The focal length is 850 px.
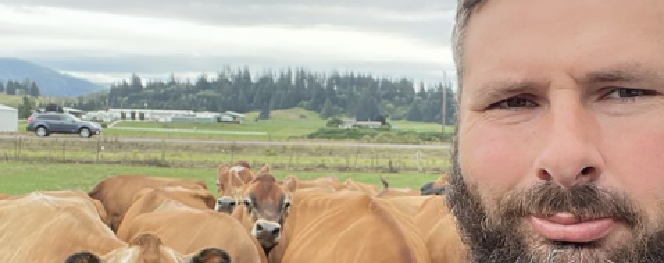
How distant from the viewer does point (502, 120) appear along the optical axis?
159cm

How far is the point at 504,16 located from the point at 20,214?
7.99 meters

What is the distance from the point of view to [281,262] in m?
9.06

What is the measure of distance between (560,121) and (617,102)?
11cm

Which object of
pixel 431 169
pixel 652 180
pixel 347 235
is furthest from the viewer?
pixel 431 169

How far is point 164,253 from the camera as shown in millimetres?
6337

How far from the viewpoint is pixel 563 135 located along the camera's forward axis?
1464 millimetres

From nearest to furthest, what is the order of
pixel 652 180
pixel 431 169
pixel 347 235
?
pixel 652 180
pixel 347 235
pixel 431 169

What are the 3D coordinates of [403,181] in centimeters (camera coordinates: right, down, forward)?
(228, 160, 2705)

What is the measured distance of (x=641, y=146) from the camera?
1461 mm

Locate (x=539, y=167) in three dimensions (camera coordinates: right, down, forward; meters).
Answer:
(0.36, 0.06, 1.48)

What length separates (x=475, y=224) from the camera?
5.57ft

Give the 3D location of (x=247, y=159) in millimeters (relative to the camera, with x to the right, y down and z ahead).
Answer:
(-3463, 1148, 34915)

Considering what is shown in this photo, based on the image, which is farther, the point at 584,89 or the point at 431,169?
the point at 431,169

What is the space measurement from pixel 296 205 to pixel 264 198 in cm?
71

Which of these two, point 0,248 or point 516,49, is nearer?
point 516,49

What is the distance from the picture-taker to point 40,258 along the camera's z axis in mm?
7504

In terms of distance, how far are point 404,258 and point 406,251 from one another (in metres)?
0.12

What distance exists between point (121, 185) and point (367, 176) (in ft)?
50.1

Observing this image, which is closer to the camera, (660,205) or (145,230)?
(660,205)

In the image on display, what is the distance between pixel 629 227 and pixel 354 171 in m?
28.7

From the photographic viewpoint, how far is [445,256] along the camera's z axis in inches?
342

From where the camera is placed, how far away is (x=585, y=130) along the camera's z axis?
4.81 feet
